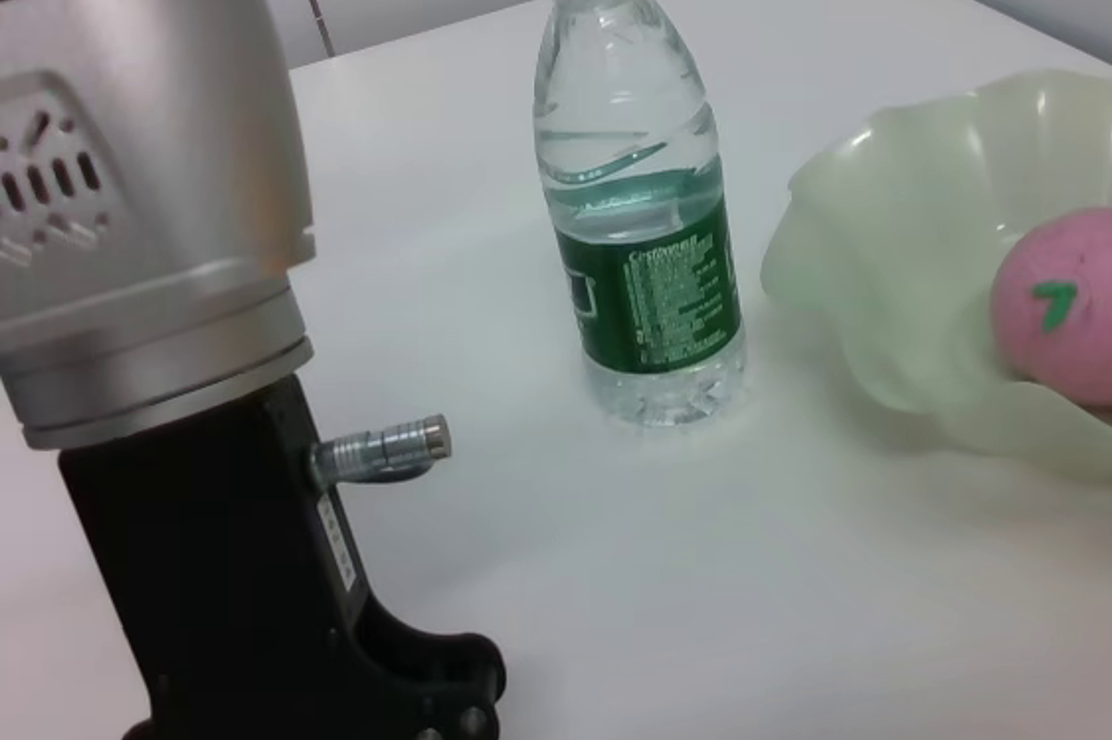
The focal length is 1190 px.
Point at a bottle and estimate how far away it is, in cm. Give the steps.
Pixel: (626, 129)
Endpoints: (542, 176), (717, 146)
Size in pixels = √((717 - 542)² + (176 - 146)²) = 178 px
Real size ≈ 5.7 cm
Distance = focal length × real size / size in pixels = 1190 × 5.7 / 178 = 38.1 cm
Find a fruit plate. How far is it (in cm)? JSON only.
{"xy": [899, 228], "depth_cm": 46.7}
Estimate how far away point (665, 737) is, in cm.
32.8
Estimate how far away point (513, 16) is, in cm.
80.2
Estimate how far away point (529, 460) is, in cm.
43.0
